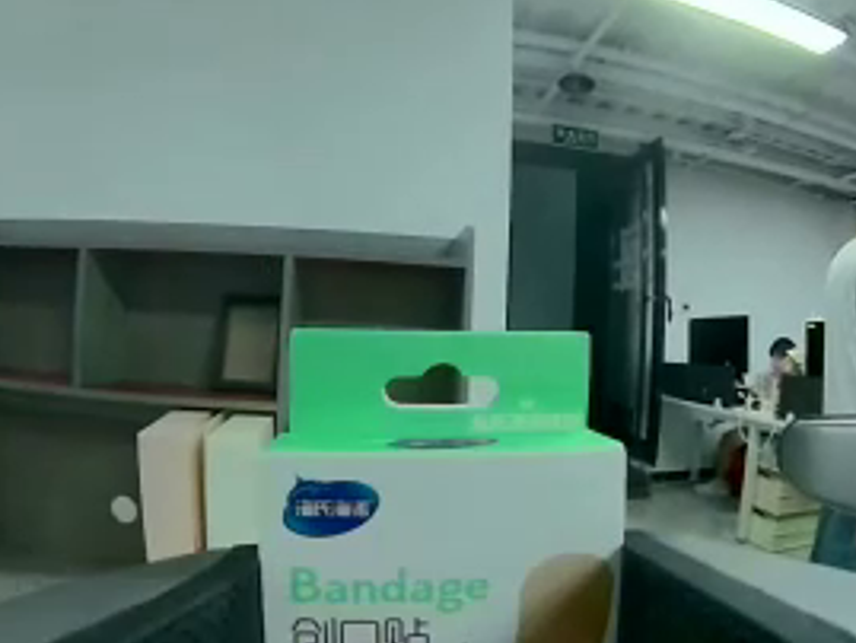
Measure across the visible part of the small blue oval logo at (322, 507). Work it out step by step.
Real size ≈ 1.6 cm
Edges: (288, 506), (377, 511)
Size in pixels = √((377 - 288)² + (511 - 506)²) = 89 px
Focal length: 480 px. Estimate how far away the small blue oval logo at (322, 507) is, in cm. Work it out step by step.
Depth = focal length × real size / size in pixels = 480 × 1.6 / 89 = 8.6 cm
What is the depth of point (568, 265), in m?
4.308
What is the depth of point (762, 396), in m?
2.588
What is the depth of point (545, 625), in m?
0.079
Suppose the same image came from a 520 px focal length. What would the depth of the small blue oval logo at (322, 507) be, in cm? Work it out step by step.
Depth = focal length × real size / size in pixels = 520 × 1.6 / 89 = 9.3 cm
